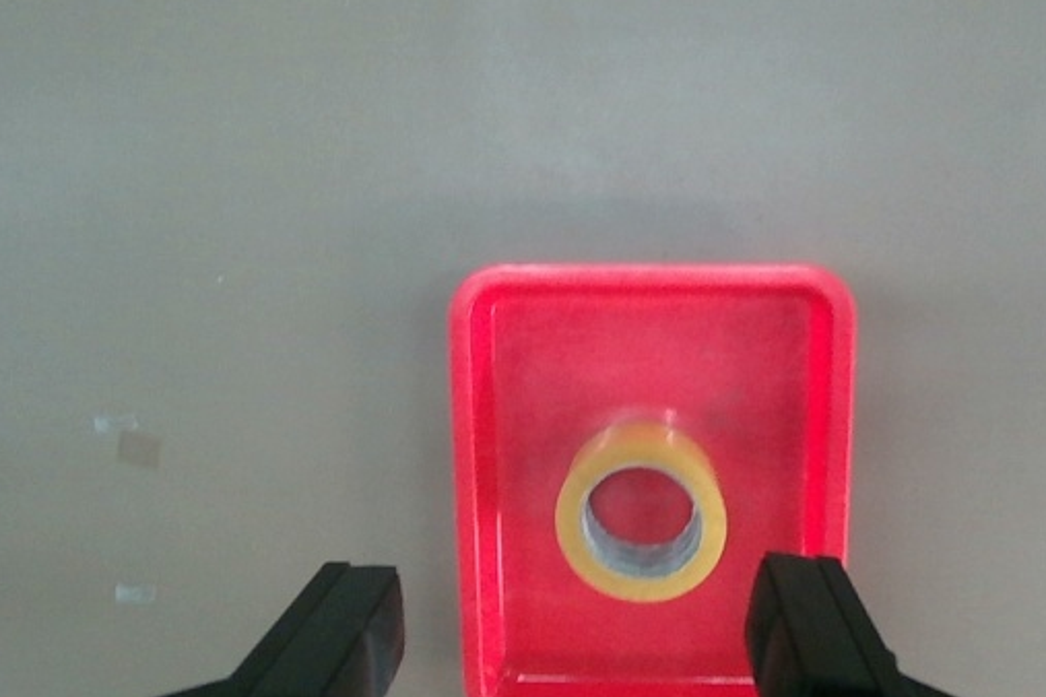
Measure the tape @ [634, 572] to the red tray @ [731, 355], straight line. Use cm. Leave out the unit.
15.9
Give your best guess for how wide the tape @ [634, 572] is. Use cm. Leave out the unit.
10.9
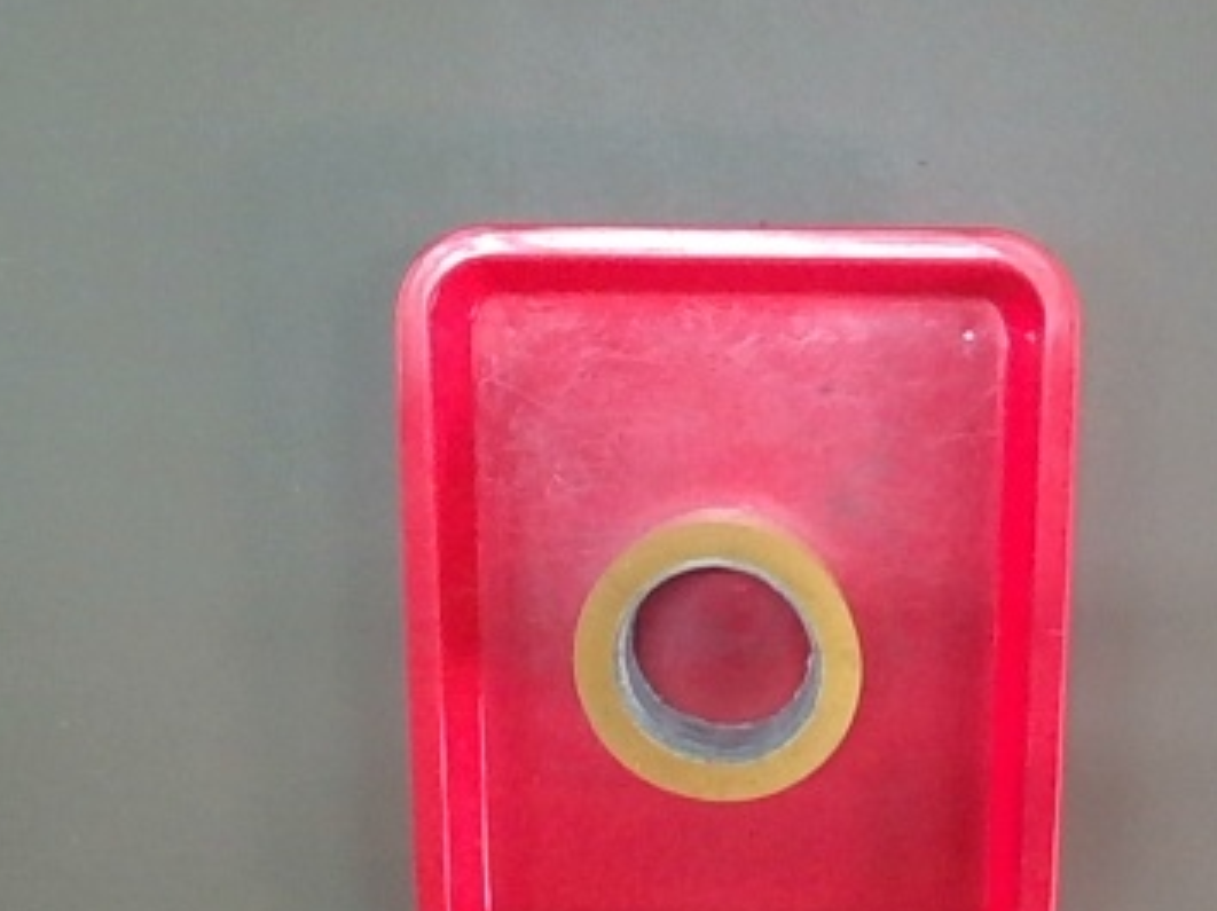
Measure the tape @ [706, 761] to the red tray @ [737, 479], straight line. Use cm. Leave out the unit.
11.6
